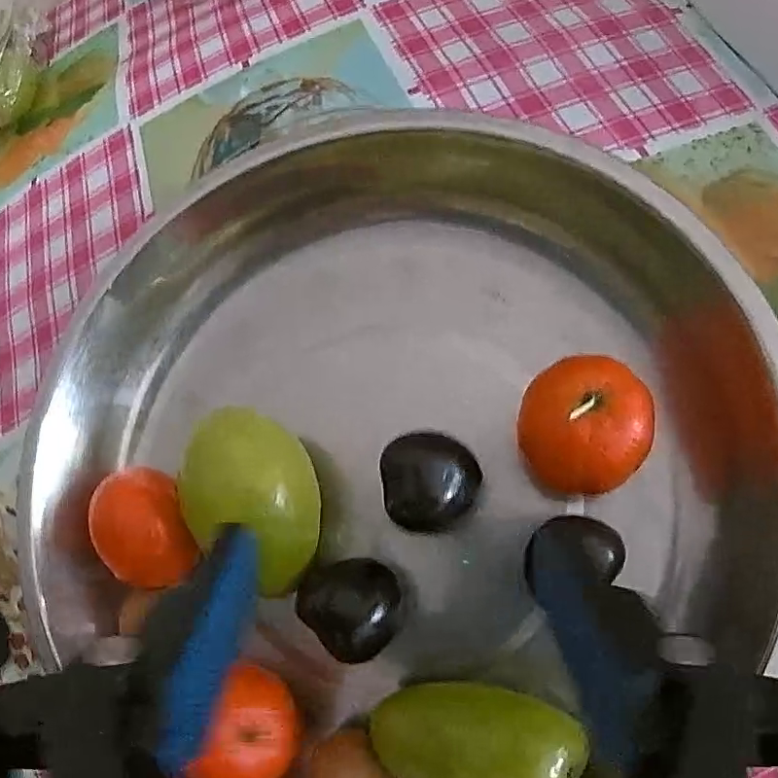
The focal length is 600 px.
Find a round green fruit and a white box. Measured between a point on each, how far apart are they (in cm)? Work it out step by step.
Round green fruit: at (251, 492), depth ≈ 14.7 cm
White box: at (775, 6), depth ≈ 15.7 cm
Offset in the image plane ≈ 24.8 cm
Depth offset = 15.7 − 14.7 = 1.0 cm
Distance = √(offset in the image plane² + depth offset²) = √(24.8² + 1.0²) = 24.8 cm
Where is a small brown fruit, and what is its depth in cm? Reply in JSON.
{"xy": [352, 775], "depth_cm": 13.1}
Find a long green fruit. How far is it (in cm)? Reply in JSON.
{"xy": [477, 750], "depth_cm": 11.8}
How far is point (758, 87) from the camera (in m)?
0.185
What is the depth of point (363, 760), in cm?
13.3
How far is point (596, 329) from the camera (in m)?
0.169
